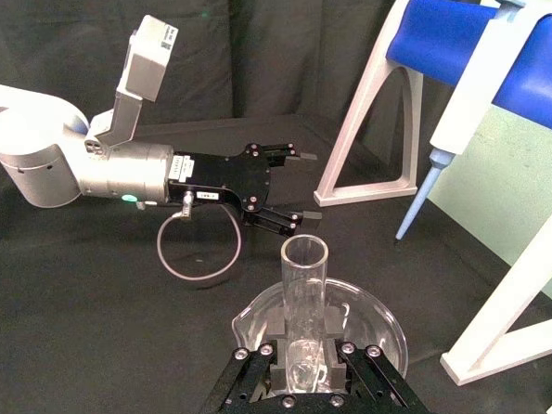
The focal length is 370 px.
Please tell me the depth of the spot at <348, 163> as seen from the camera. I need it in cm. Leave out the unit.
63.4
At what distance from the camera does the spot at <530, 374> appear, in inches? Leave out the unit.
12.8
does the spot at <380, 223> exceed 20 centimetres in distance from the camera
yes
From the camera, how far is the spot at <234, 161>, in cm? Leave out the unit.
36.8
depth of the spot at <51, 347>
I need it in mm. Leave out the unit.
318
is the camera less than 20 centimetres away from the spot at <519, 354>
no
